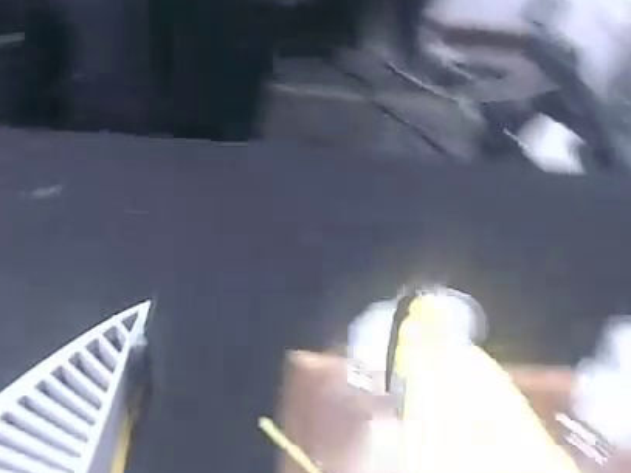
Q1. Given the point at (490,182) and the point at (149,293), return the one closer to the camera.
A1. the point at (149,293)

Q2. If I drew a straight line from the point at (118,359) to the point at (149,293), how long would it be? I need it in metres.
A2. 0.298m

Q3. Please verify whether the lens is less than 0.2m from the point at (442,286). Yes or no?
A3. no

Q4. What is the distance between the camera and the point at (68,368)? I need it in metres.
A4. 0.101m

Q5. Need the closer of the point at (118,359) and the point at (129,283) to the camera.
A5. the point at (118,359)

Q6. What distance separates the point at (315,239) from the camera? I need it in metres.
A6. 0.434m

